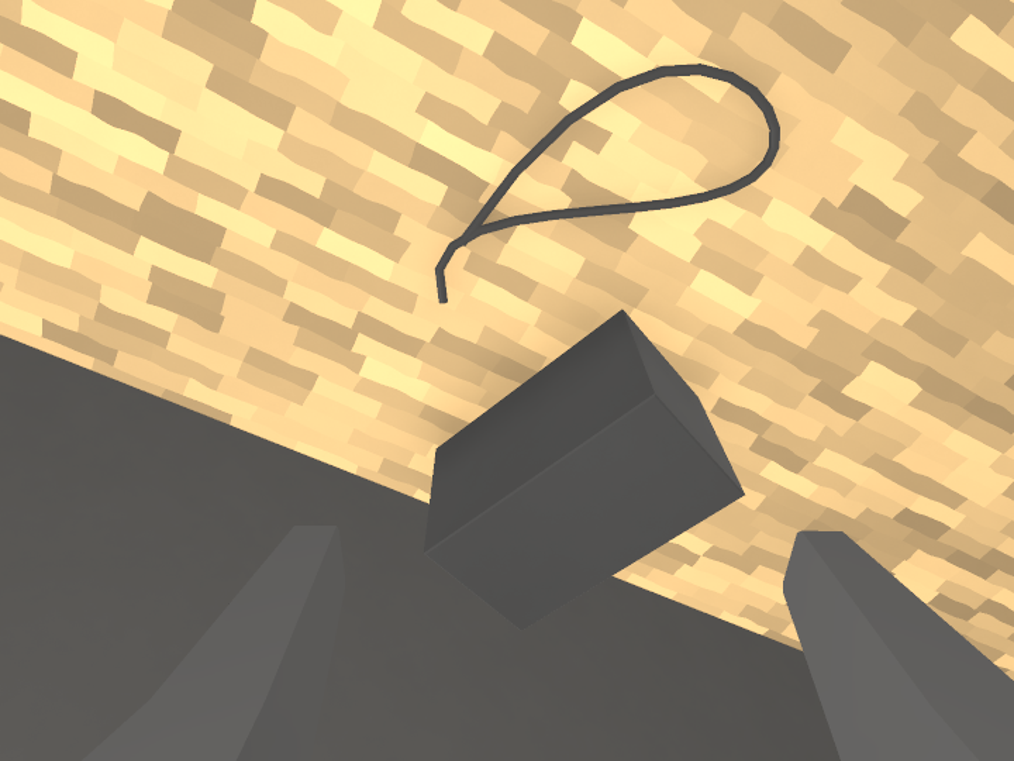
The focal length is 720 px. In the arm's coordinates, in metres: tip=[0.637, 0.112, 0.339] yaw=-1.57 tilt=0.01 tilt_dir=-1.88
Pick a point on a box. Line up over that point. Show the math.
Box: pixel (575, 477)
Going straight down, the gripper lands at: (516, 156)
Error right in the image: about 0.025 m
Error up in the image: about -0.112 m
Image right, in the arm's axes = (cos(yaw), sin(yaw)) = (cos(-1.57), sin(-1.57)) = (0.001, -1.000)
Image up, in the arm's axes = (-sin(yaw), cos(yaw)) = (1.000, 0.001)
Move = error right * image right + error up * image up = 0.025 * (0.001, -1.000) + (-0.112) * (1.000, 0.001) = (-0.112, -0.025) m
Goal = tip + move = (0.637, 0.112) + (-0.112, -0.025) = (0.525, 0.087) m
Distance to move = sqrt((-0.112)^2 + (-0.025)^2) = 0.115 m
Lined up to begin with (within 0.02 m)? 0.115 >= 0.02, so no
